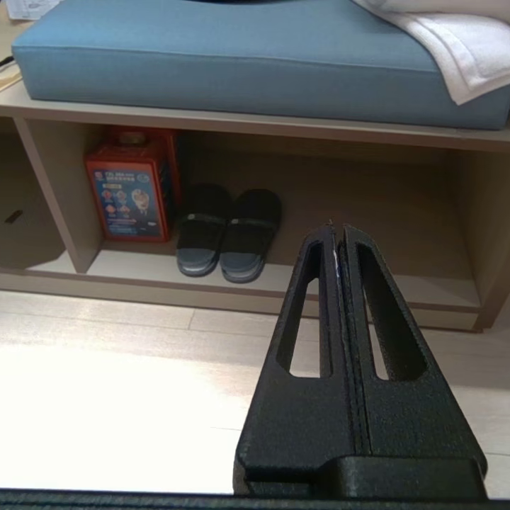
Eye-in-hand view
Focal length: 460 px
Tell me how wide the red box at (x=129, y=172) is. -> 15.2 centimetres.
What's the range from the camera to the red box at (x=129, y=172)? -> 87.3 centimetres.
